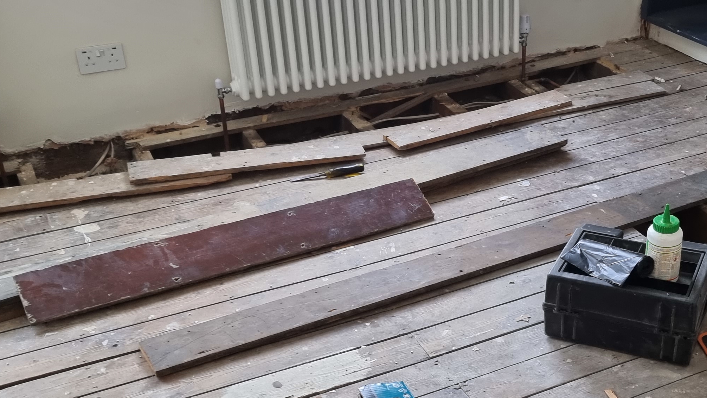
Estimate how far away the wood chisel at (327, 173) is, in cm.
312.9
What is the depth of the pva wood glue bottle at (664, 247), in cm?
237.2
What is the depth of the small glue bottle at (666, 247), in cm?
237.2
